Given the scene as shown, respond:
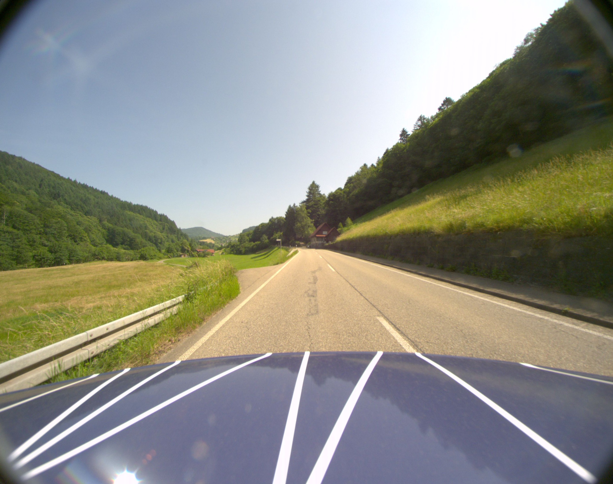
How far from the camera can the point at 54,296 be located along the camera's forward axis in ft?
122

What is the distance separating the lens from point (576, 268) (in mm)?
5510

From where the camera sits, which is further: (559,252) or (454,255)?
(454,255)

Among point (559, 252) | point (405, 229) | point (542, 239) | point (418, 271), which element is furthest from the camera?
point (405, 229)

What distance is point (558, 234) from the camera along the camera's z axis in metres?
6.03

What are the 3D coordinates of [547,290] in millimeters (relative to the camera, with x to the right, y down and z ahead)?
(6728, 1278, 6040)

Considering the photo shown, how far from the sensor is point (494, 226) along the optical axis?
8274 mm

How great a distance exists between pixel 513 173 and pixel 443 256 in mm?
15260

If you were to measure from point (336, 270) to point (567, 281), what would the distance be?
9139 mm

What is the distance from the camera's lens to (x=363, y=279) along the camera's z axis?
9.80m

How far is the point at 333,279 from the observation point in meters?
9.97

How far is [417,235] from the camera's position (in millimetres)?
14012

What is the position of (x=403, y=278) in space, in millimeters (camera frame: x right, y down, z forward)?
(4362, 1546, 9806)

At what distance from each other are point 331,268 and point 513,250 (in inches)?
355

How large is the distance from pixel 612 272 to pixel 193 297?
373 inches

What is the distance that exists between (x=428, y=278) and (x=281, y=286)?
6.33 metres

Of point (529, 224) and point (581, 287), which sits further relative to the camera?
point (529, 224)

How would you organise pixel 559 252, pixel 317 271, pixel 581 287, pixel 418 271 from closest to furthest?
pixel 581 287 → pixel 559 252 → pixel 418 271 → pixel 317 271

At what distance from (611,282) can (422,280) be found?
4.82 m

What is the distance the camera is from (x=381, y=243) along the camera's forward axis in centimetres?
2089

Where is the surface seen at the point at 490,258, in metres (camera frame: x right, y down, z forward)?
(6.92, 0.52, 8.13)

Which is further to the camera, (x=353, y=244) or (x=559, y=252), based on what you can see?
(x=353, y=244)

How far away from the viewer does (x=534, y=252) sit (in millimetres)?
6594
